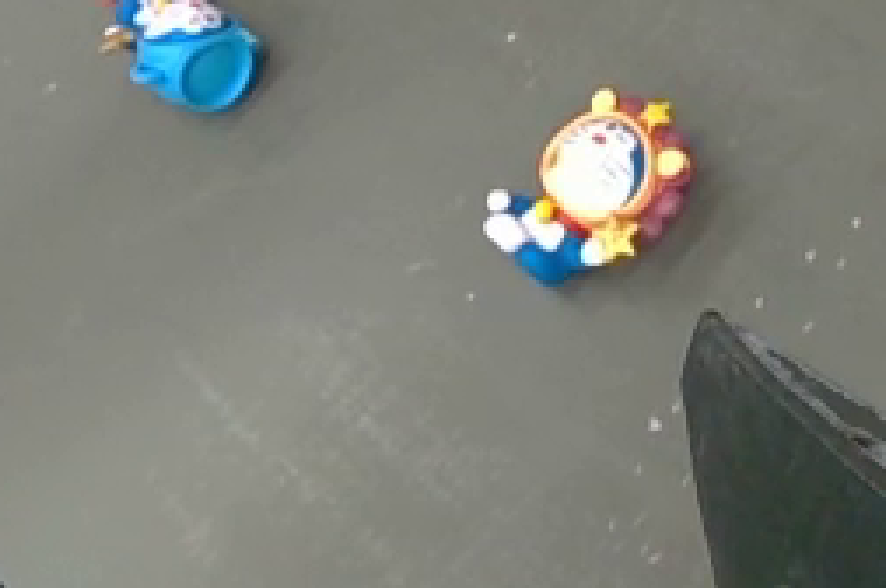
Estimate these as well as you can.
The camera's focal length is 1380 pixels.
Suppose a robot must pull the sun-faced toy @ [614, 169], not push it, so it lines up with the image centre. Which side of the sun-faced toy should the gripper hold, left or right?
Left.
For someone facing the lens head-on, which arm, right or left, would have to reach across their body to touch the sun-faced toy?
Right.
